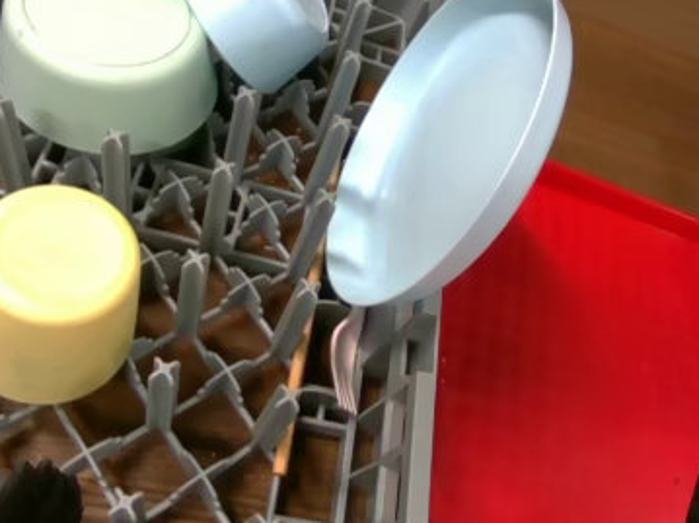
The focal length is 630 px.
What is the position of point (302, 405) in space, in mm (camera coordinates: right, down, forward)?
(-25, 79, 348)

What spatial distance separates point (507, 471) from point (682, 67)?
492 millimetres

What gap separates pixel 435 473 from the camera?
35.8 cm

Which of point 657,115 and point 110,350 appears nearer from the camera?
point 110,350

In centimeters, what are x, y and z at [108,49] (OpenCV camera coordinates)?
(-11.9, -10.5, 32.1)

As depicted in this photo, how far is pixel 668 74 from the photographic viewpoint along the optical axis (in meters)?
0.62

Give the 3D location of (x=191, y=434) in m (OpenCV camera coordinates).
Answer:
(-0.082, 0.091, 0.333)

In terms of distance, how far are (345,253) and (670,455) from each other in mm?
257

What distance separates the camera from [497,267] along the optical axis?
17.34 inches

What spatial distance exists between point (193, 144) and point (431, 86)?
0.15 meters

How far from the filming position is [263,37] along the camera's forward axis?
0.36m

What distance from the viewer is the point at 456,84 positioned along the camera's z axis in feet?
1.17

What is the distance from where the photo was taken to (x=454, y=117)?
345 mm

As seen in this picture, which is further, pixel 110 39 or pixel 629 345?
pixel 629 345

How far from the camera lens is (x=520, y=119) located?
28.7 cm

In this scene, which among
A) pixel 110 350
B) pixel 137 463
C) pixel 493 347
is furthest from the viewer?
pixel 493 347

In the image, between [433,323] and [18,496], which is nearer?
[18,496]

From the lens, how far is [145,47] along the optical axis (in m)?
0.33

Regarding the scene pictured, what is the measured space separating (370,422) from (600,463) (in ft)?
0.53

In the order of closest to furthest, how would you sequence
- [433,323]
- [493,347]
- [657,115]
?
[433,323] → [493,347] → [657,115]

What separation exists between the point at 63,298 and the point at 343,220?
0.19 m

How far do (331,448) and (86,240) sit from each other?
0.18 m

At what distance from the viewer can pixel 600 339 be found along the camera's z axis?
0.43 m
